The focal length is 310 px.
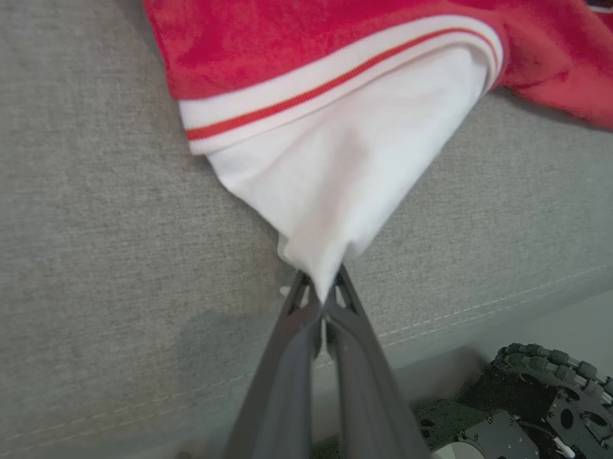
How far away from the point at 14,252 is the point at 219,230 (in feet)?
0.202

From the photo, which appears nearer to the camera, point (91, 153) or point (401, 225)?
point (91, 153)

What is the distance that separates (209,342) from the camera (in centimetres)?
11.6

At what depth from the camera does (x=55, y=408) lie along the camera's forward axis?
101 millimetres

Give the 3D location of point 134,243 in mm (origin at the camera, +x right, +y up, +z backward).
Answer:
(-58, -5, -110)

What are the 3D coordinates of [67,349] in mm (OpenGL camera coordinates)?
(-76, -38, -101)

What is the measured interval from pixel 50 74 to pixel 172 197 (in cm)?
5.6

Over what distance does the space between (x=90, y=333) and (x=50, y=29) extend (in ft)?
0.332

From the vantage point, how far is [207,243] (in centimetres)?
11.8

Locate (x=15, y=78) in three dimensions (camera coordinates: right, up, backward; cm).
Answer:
(-9.5, 4.9, -10.6)

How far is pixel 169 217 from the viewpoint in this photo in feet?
0.376

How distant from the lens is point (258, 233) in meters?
0.123

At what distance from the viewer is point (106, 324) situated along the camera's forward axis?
0.105 metres

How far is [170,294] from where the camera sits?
0.367ft

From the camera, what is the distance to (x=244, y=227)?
122 mm

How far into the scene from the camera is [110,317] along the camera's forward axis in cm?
10.5

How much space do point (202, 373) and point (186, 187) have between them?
0.225 ft

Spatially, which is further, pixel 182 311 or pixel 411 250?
pixel 411 250

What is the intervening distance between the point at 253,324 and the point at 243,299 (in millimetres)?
11
